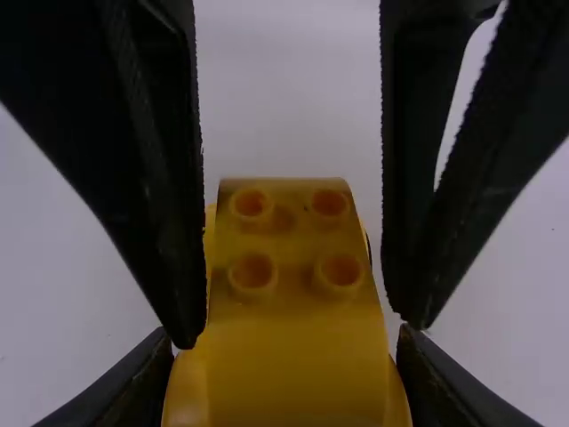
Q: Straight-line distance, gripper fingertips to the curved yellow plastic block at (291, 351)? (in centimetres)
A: 3.6 cm
